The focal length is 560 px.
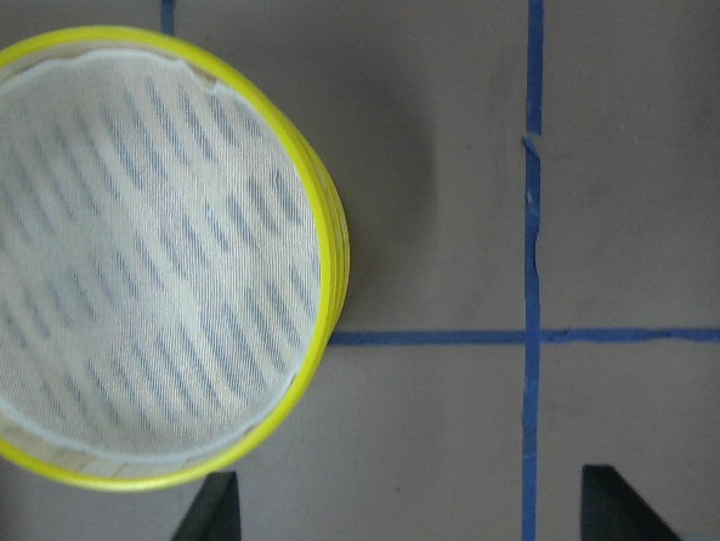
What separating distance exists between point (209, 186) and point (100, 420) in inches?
5.42

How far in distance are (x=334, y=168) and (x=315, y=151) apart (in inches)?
0.66

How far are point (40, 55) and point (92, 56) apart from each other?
0.024m

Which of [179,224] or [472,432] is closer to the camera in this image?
[179,224]

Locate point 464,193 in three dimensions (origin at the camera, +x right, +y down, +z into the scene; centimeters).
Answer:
(6.9, -5.1, 37.5)

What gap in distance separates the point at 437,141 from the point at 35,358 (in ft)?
0.882

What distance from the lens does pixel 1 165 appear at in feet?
0.969

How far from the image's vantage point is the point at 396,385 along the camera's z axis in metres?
0.391

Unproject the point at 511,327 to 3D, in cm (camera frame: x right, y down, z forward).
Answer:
(10.3, 3.9, 38.3)

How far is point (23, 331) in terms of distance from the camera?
0.986ft

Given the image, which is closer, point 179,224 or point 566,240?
point 179,224

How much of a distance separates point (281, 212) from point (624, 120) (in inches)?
9.21

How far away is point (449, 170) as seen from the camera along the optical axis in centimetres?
37.4

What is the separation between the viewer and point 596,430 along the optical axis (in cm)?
38.8

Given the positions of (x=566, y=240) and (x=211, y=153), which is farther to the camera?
(x=566, y=240)

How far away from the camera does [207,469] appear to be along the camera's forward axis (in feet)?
0.899

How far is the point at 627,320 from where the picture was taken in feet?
1.244

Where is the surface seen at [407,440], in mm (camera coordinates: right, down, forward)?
(33, 119, 394)

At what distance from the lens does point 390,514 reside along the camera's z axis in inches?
15.74

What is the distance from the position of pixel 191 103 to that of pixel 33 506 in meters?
0.323

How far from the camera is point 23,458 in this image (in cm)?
27.9
